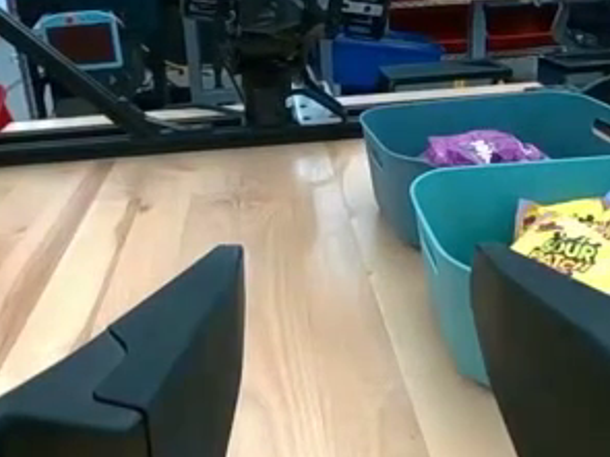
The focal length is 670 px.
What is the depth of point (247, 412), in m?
0.351
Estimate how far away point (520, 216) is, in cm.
42.9
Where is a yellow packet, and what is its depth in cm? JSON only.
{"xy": [561, 242], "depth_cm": 39.2}
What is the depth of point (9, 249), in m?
0.551
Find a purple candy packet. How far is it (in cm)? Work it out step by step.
Pixel: (482, 147)
Edges: (426, 151), (527, 144)
Span in the image = sqrt((527 - 426)^2 + (151 - 144)^2) = 101 px
Real span ≈ 7.9 cm
Depth = focal length * real span / span in the image = 670 * 7.9 / 101 = 52.4 cm
